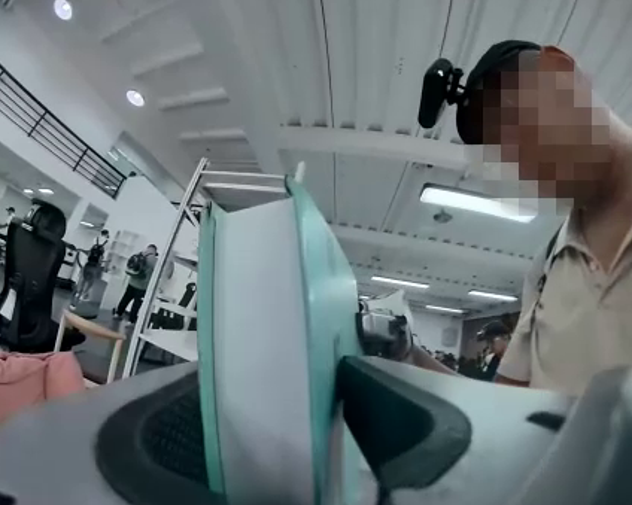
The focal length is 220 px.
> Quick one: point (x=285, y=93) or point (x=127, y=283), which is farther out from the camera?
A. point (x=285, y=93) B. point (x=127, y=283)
B.
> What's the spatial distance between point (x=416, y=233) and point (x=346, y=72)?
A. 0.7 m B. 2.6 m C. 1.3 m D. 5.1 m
B.
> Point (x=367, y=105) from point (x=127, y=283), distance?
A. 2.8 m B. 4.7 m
B.
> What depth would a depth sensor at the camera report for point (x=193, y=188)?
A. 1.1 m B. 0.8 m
A.
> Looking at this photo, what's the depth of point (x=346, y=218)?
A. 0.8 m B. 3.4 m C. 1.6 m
B.
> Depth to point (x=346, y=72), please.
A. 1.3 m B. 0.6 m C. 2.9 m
A.
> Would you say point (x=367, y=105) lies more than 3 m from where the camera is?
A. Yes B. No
B.
